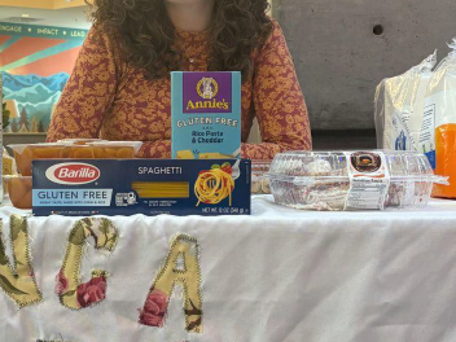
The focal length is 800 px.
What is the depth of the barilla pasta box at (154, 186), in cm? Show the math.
Edge pixels: (32, 186), (251, 186)
True size ≈ 33.0 cm
Size in the image = 251 − 32 = 219 px
Distance = focal length × true size ÷ size in the image = 800 × 33.0 ÷ 219 = 120.5 cm
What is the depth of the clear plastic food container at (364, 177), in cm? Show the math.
Edge pixels: (269, 182), (439, 179)
True size ≈ 27.2 cm
Size in the image = √((439 − 269)² + (182 − 179)²) = 170 px
Distance = focal length × true size ÷ size in the image = 800 × 27.2 ÷ 170 = 128.0 cm
